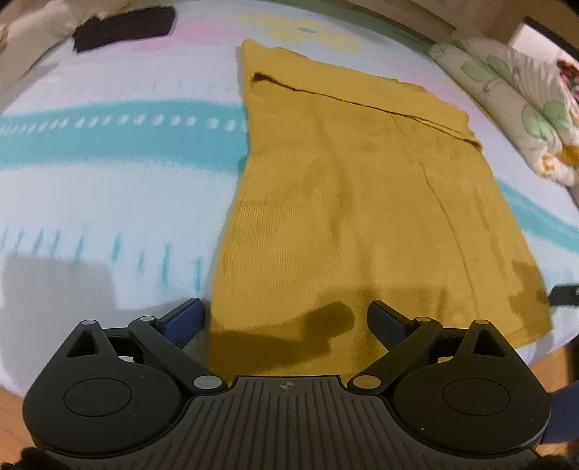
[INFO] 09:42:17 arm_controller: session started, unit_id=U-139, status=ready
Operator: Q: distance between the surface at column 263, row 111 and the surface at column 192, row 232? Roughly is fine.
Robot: About 15 centimeters.
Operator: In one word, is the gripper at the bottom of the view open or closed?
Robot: Open
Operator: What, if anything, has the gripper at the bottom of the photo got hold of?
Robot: It doesn't appear to be holding anything, with its fingers just at the near end of the mustard-yellow garment.
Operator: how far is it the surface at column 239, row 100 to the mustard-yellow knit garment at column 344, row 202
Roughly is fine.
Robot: About 16 centimeters.
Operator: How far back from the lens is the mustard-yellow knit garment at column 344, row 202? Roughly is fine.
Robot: About 20 centimeters.
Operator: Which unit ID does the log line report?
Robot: U-139
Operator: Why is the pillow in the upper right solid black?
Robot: It isn't black; it is a pale pillow with green shapes printed on it.
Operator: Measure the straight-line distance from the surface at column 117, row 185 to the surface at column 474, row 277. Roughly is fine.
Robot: About 31 centimeters.
